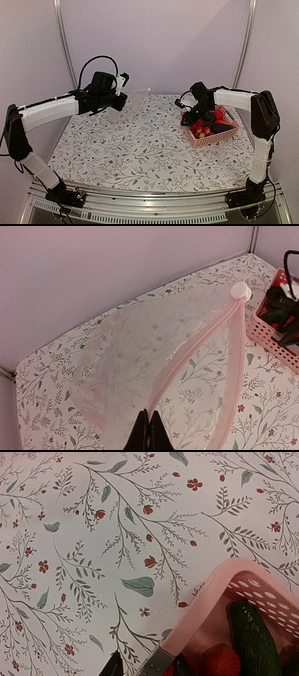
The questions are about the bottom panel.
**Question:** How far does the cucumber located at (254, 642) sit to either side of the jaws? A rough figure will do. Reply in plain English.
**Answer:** About 9 cm right.

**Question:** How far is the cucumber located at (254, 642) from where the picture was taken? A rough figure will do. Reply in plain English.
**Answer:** Roughly 12 cm from the viewpoint.

